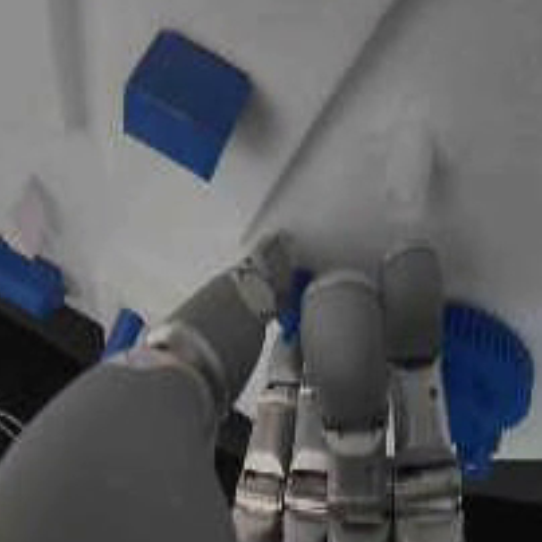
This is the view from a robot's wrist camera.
depth of the blue gear at (476, 376)
Use cm. Round it. -> Approximately 11 cm.
distance from camera to the point at (92, 275), in cm? Round it. -> Roughly 21 cm.
How much is the distance from the point at (92, 275) to the point at (197, 277), in cm? Round it. -> Just about 9 cm.
Compare the point at (36, 140) with the point at (199, 76): which one is closer to the camera? -> That's the point at (199, 76).
Estimate the distance from the camera to the point at (376, 127). Use cm. Round it. -> 9 cm.
